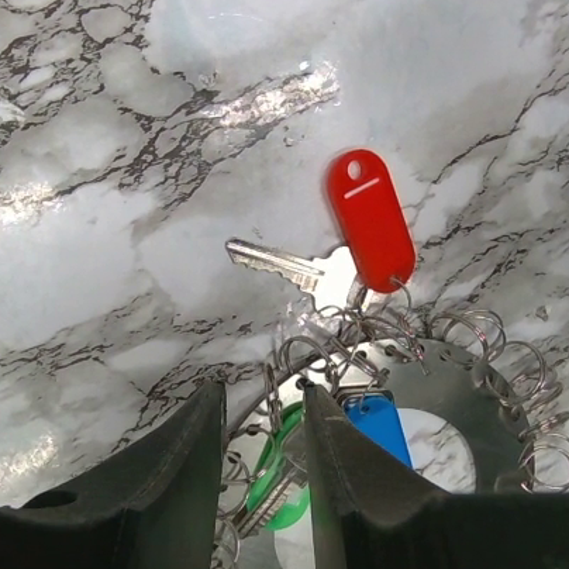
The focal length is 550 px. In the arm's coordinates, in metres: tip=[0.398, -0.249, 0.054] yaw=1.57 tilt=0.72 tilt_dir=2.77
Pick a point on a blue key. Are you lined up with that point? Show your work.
Blue key: at (372, 414)
Going straight down, the gripper lands at: (235, 362)
Error right in the picture ~ 0.047 m
Error up in the picture ~ -0.021 m
Picture right, in the arm's axes = (cos(yaw), sin(yaw)) = (cos(1.57), sin(1.57)) = (0.001, 1.000)
Picture up, in the arm's axes = (-sin(yaw), cos(yaw)) = (-1.000, 0.001)
Move = error right * picture right + error up * picture up = 0.047 * (0.001, 1.000) + (-0.021) * (-1.000, 0.001) = (0.021, 0.047) m
New position = tip + move = (0.398, -0.249) + (0.021, 0.047) = (0.419, -0.202) m
Length of the move = sqrt(0.021**2 + 0.047**2) = 0.051 m
Lined up (within 0.02 m)? 0.051 >= 0.02, so no
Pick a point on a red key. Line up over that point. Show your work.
Red key: at (359, 185)
Going straight down, the gripper lands at: (235, 362)
Error right in the picture ~ 0.041 m
Error up in the picture ~ 0.057 m
Picture right, in the arm's axes = (cos(yaw), sin(yaw)) = (cos(1.57), sin(1.57)) = (0.001, 1.000)
Picture up, in the arm's axes = (-sin(yaw), cos(yaw)) = (-1.000, 0.001)
Move = error right * picture right + error up * picture up = 0.041 * (0.001, 1.000) + 0.057 * (-1.000, 0.001) = (-0.057, 0.041) m
New position = tip + move = (0.398, -0.249) + (-0.057, 0.041) = (0.341, -0.208) m
Length of the move = sqrt((-0.057)**2 + 0.041**2) = 0.070 m
Lined up to begin with (within 0.02 m)? 0.070 >= 0.02, so no
